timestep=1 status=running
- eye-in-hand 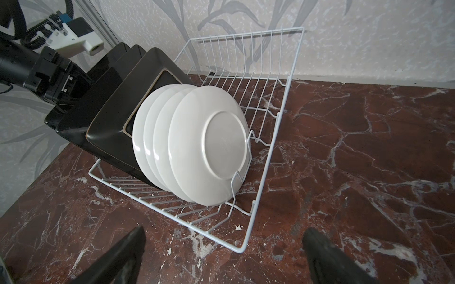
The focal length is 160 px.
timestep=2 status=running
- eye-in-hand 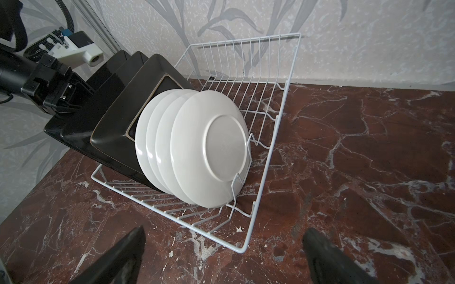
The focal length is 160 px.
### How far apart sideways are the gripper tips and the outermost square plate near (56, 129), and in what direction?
left: 272 millimetres

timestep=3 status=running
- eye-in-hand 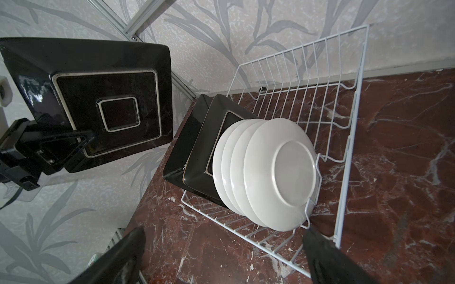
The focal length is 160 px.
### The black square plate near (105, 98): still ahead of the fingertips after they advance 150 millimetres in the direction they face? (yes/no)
yes

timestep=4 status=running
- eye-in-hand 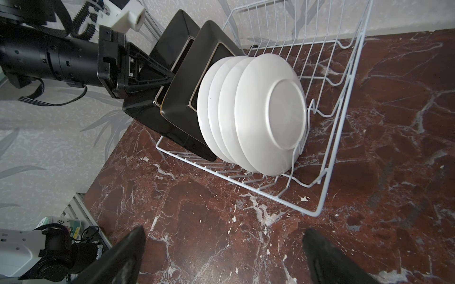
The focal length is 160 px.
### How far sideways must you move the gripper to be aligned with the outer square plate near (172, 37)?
left: 85 millimetres

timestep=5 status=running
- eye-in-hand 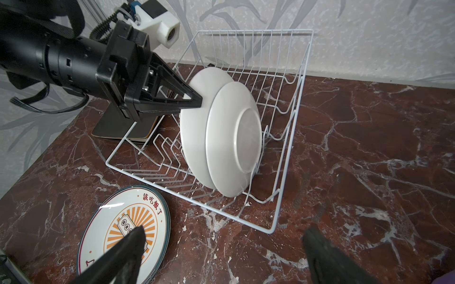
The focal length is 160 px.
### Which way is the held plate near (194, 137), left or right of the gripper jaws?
left

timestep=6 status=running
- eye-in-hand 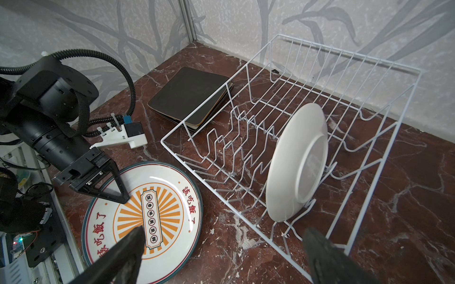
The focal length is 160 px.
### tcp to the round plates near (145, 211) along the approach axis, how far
about 186 millimetres

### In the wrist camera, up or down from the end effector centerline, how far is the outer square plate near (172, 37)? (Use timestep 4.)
up: 119 millimetres

